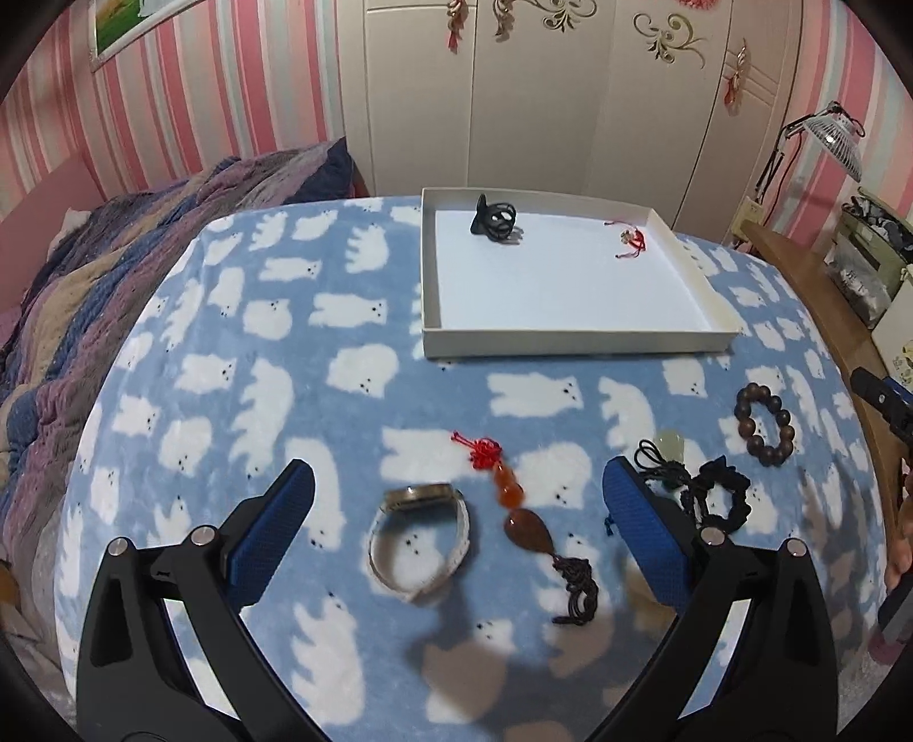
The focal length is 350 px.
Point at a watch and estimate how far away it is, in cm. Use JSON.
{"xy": [419, 542], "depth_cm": 20.5}
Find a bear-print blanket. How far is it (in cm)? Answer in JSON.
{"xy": [274, 319], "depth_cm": 30.4}
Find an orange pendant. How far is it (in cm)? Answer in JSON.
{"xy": [510, 492], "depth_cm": 22.3}
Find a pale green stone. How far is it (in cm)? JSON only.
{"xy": [668, 448], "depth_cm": 24.1}
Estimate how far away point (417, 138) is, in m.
0.935
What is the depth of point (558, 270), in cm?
36.5
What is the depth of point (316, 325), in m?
0.304
